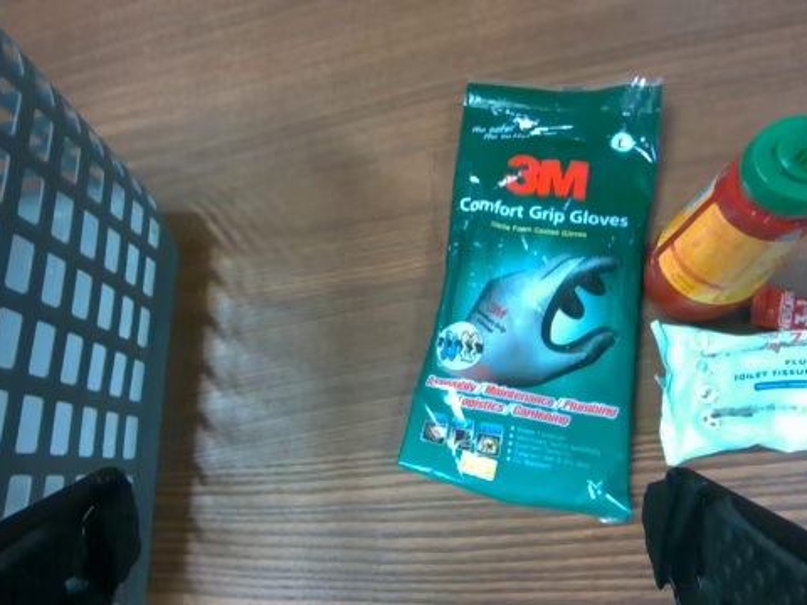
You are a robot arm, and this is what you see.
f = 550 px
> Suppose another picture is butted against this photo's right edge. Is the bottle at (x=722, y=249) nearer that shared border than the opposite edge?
yes
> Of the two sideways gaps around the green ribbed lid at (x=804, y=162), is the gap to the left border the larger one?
yes
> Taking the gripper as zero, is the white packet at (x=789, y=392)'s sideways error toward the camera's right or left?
right
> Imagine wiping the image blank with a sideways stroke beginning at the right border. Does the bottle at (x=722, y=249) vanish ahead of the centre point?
yes
